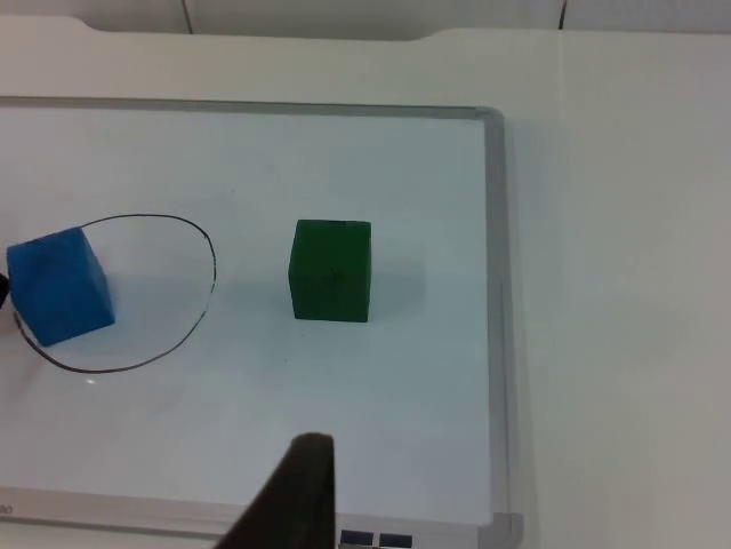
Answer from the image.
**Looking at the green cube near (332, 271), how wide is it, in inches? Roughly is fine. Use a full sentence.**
The real-world width of the green cube near (332, 271) is close to 2 inches.

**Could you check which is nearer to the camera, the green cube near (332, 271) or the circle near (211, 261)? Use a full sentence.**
Checking the green cube near (332, 271) against the circle near (211, 261), the one with less depth is the green cube.

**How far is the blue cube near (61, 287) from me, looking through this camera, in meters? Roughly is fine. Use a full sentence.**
The z-distance from the camera to the blue cube near (61, 287) is 0.43 meters.

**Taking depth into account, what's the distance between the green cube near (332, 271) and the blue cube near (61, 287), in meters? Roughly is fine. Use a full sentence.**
The 3D distance between the green cube near (332, 271) and the blue cube near (61, 287) comes to 0.17 meters.

